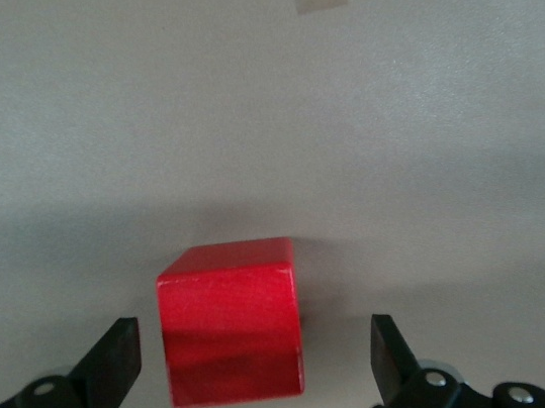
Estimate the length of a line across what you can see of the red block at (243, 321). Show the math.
True span ≈ 4.8 cm
Opposite edges: (163, 330), (297, 315)
Span in the image = sqrt((297 - 163)^2 + (330 - 315)^2) = 135 px
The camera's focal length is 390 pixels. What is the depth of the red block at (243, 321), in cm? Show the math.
Distance = focal length * true span / span in the image = 390 * 4.8 / 135 = 13.9 cm
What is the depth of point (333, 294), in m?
0.183
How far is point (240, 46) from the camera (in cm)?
17.8
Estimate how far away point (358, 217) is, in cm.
18.1
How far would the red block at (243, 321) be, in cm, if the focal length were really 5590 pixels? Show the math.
Distance = focal length * true span / span in the image = 5590 * 4.8 / 135 = 198.8 cm
